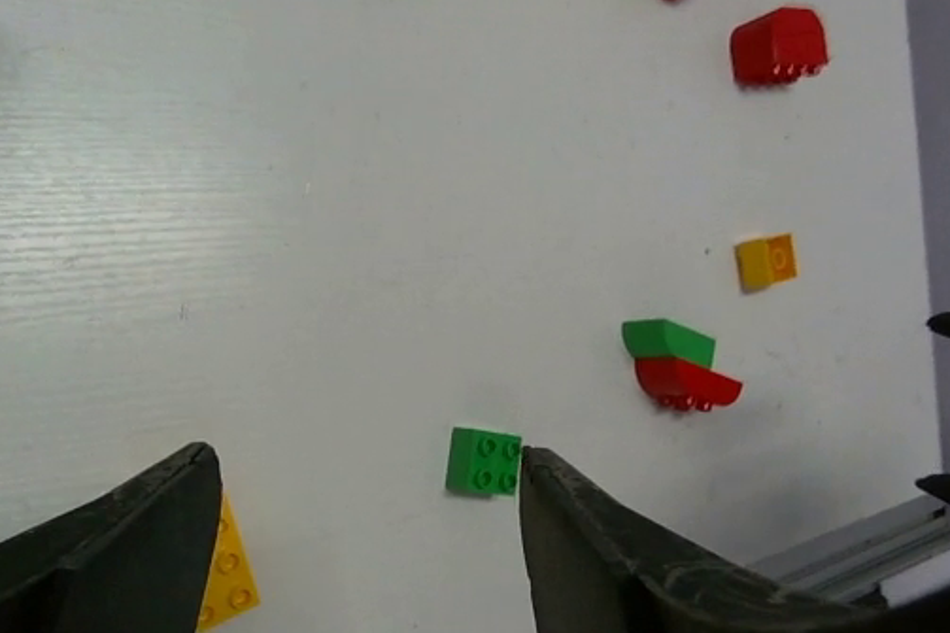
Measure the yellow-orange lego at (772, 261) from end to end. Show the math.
Actual span ~ 4.0 cm
Opposite edges: (739, 267), (795, 257)
Apparent span = sqrt((795 - 739)**2 + (267 - 257)**2) = 57 px
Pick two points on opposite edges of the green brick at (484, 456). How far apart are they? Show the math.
Actual span ~ 3.1 cm
Opposite edges: (480, 493), (487, 431)
Apparent span = sqrt((487 - 480)**2 + (493 - 431)**2) = 62 px
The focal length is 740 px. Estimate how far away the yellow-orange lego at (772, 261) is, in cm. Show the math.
Depth = focal length * actual span / apparent span = 740 * 4.0 / 57 = 51.9 cm
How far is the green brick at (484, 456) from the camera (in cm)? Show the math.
Depth = focal length * actual span / apparent span = 740 * 3.1 / 62 = 37.0 cm
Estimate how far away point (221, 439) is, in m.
0.326
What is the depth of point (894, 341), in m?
0.613
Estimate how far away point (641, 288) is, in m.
0.460
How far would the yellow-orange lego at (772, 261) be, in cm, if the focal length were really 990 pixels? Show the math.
Depth = focal length * actual span / apparent span = 990 * 4.0 / 57 = 69.5 cm
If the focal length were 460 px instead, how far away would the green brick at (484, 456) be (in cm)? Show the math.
Depth = focal length * actual span / apparent span = 460 * 3.1 / 62 = 23.0 cm
